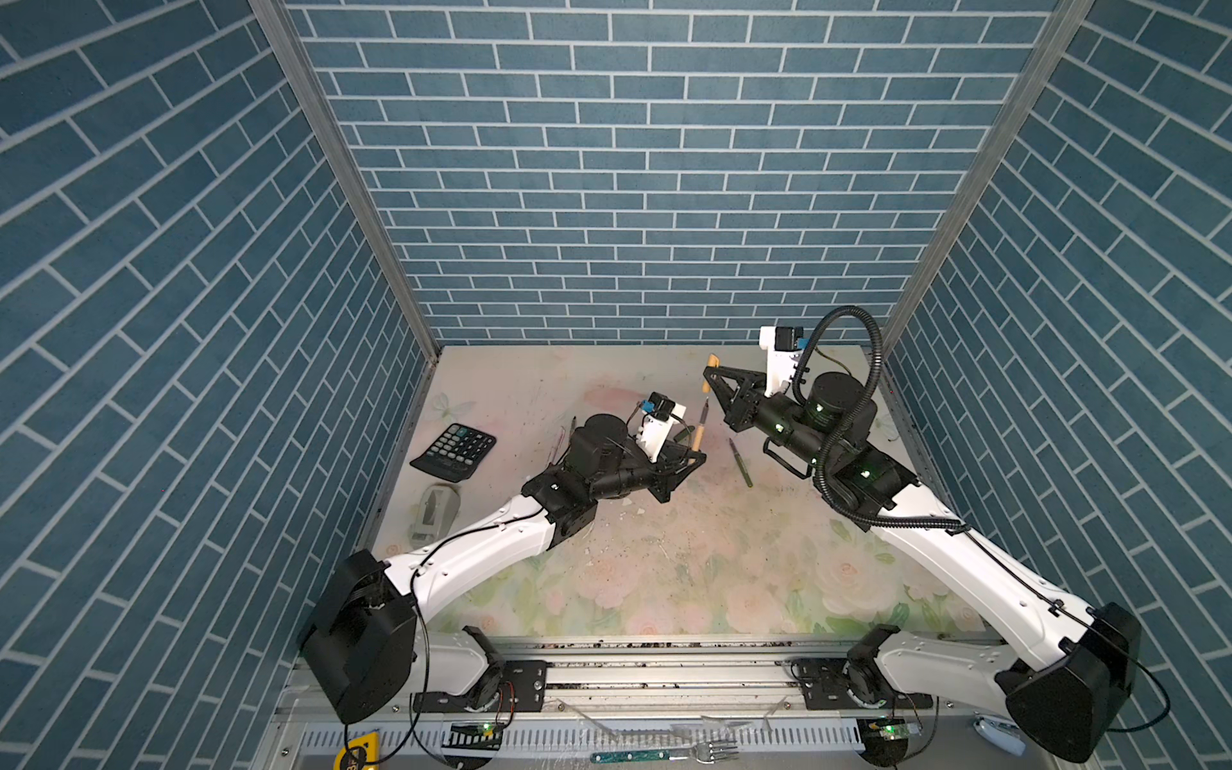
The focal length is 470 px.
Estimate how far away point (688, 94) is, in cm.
80.5
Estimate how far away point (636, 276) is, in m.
1.096
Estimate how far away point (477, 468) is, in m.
1.009
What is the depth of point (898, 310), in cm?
117.2
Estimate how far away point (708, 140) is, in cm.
86.4
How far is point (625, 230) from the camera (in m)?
1.003
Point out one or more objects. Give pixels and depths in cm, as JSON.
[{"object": "green pen", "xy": [747, 477], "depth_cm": 99.4}, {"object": "black calculator", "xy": [453, 456], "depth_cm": 100.6}]
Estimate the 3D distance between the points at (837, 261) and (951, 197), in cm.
23.6
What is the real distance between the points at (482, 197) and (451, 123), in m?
0.140
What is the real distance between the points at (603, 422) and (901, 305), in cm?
91.8
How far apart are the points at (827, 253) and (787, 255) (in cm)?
9.0
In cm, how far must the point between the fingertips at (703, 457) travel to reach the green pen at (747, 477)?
29.6
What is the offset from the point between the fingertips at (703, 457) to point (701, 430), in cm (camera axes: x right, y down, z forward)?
-0.6, -4.4, -2.3
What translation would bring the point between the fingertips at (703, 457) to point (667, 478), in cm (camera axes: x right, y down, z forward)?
-6.1, 1.7, -8.1
